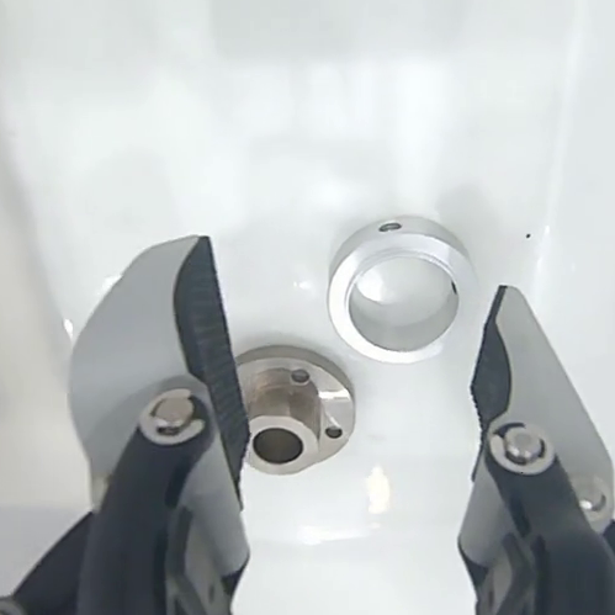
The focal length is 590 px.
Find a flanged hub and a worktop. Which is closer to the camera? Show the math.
Flanged hub: pixel (290, 419), depth: about 20.7 cm
Worktop: pixel (369, 73), depth: about 17.1 cm
Comparison: 17.1 < 20.7
Closer to the camera: worktop
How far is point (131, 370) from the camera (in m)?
0.101
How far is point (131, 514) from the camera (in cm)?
7.8
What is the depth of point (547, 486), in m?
0.084
